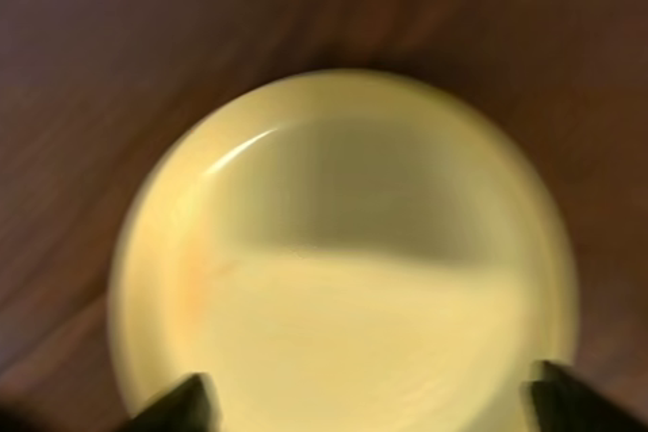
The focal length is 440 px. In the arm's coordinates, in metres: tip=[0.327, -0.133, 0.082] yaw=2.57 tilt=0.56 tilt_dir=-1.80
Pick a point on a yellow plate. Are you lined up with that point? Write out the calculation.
Yellow plate: pixel (341, 275)
Where the gripper would land: (405, 345)
Error right in the image ≈ -0.027 m
Error up in the image ≈ 0.029 m
Image right, in the arm's axes = (cos(yaw), sin(yaw)) = (cos(2.57), sin(2.57)) = (-0.841, 0.541)
Image up, in the arm's axes = (-sin(yaw), cos(yaw)) = (-0.541, -0.841)
Move = error right × image right + error up × image up = -0.027 × (-0.841, 0.541) + 0.029 × (-0.541, -0.841) = (0.007, -0.039) m
Target = tip + move = (0.327, -0.133) + (0.007, -0.039) = (0.334, -0.172) m
Distance to move = √(0.007² + (-0.039)²) = 0.040 m
Lined up (within 0.02 m)? 0.040 ≥ 0.02, so no
